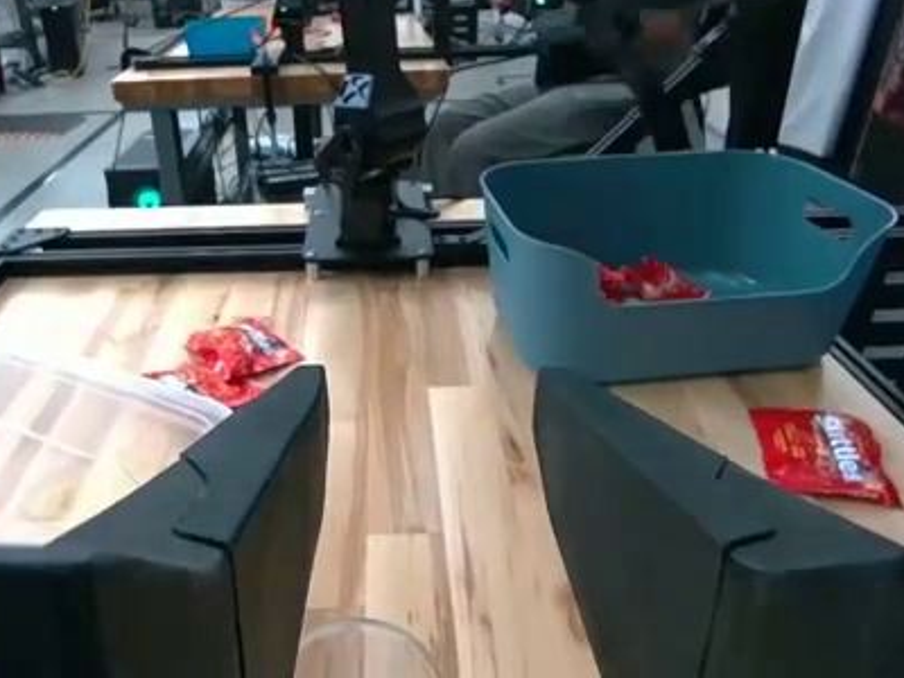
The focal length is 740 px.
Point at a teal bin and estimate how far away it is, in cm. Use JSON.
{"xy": [701, 211], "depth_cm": 66.0}
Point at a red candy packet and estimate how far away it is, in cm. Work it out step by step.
Pixel: (240, 349)
Opposite edges: (196, 361), (282, 339)
Size in pixels = √((282 - 196)² + (361 - 339)²) = 89 px
Physical size ≈ 7.1 cm
Distance = focal length × physical size / size in pixels = 740 × 7.1 / 89 = 59.0 cm
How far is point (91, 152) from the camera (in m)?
4.047
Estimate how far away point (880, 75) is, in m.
2.654
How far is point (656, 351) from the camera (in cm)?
51.9
